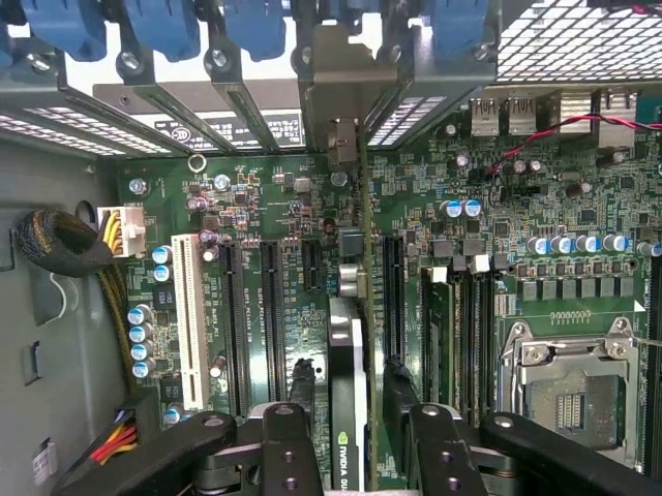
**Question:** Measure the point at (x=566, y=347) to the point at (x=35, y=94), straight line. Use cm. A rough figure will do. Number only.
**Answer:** 24

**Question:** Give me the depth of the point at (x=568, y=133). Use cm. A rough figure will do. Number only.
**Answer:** 18

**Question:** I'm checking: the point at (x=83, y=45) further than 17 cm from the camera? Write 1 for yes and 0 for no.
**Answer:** 0

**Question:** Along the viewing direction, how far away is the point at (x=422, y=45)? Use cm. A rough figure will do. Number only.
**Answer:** 9

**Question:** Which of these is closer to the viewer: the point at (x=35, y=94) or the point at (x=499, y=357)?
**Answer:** point at (x=35, y=94)

